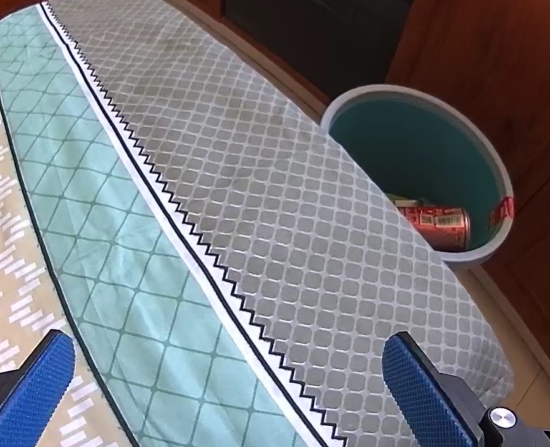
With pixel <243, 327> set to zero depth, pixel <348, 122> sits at 8.9 inches.
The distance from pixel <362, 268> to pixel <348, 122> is 9.8 inches.
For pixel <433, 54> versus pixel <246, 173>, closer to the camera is pixel <246, 173>.
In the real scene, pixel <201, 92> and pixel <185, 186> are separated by 3.8 inches, point to point.
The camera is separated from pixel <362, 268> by 9.4 inches.
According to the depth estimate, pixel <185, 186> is 10.0 inches from the camera.
